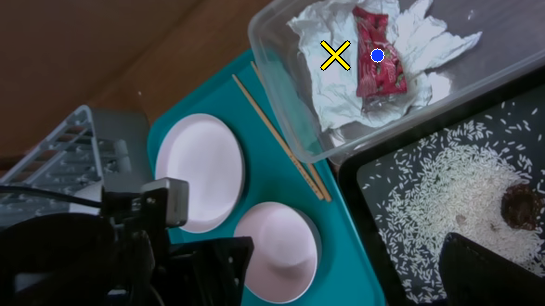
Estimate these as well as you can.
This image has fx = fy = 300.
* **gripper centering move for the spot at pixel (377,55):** Right 0.089 m, up 0.015 m
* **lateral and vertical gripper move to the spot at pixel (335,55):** Right 0.050 m, up 0.007 m
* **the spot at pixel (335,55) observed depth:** 0.382 m
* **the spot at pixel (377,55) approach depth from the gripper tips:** 0.267 m
